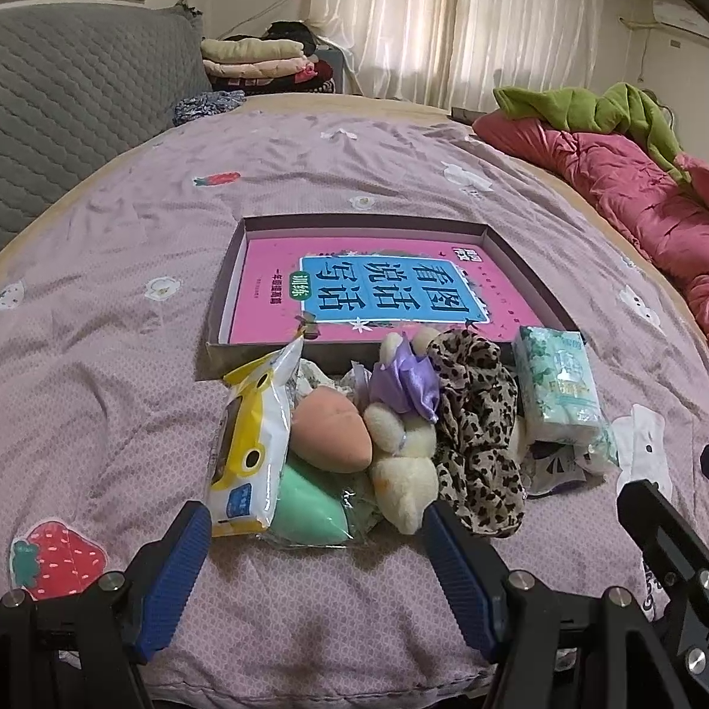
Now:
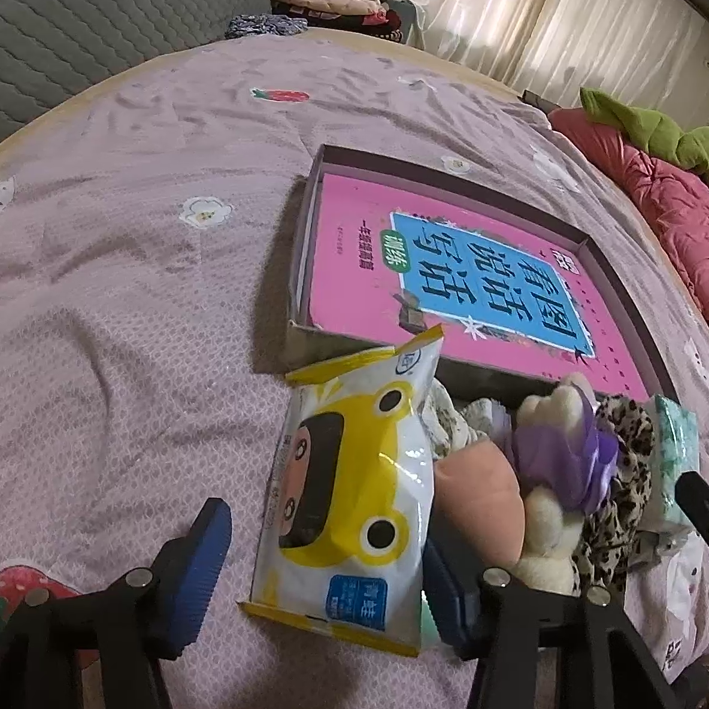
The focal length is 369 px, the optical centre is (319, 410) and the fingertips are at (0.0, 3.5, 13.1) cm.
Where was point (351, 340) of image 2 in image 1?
[246, 347]
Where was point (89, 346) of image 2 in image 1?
[92, 383]
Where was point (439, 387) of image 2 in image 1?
[308, 364]
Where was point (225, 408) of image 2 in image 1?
[175, 404]
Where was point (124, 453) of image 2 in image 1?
[117, 441]
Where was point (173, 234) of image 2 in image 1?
[142, 308]
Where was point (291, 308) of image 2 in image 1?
[208, 336]
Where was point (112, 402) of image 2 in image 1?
[108, 413]
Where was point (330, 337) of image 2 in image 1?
[232, 347]
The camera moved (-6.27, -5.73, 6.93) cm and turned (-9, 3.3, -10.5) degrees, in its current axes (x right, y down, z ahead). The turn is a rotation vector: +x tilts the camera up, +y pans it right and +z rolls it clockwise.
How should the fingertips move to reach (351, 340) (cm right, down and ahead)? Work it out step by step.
In image 1: (246, 347)
Lens distortion: small
Corrected for the turn = (246, 347) rotated by (9, -3.3, 10.5) degrees = (239, 269)
Parallax in x = 239 - 351 = -112 px
Pixels from centre = 239 - 319 = -80 px
Depth = (focal length · move right - pixels from centre · move ahead) / parallax = (369 · (-6.27) - (-80) · 6.93) / (-112) = (-2313.63 - (-554.4)) / (-112) = -1759.23 / (-112) = 15.7 cm
Right of the camera = (x - centre x) · depth / focal length = (351 - 319) · 15.7 / 369 = 1.4 cm
Down from the camera = (y - centre y) · depth / focal length = (340 - 410) · 15.7 / 369 = -3.0 cm
From the fingertips = (right, down, depth) - fingertips = (1.4, -3.0, 15.7) - (0.0, 3.5, 13.1) = (1.4, -6.5, 2.6) cm
Between the fingers? no
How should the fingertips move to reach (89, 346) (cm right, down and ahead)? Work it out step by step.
In image 1: (92, 383)
Lens distortion: too large to triangulate
Depth ≈ 15.0 cm
Right of the camera ≈ -11.0 cm
Down from the camera ≈ -3.1 cm
From the fingertips = (right, down, depth) - fingertips = (-11.0, -3.1, 15.0) - (0.0, 3.5, 13.1) = (-11.0, -6.6, 1.9) cm
Between the fingers? no
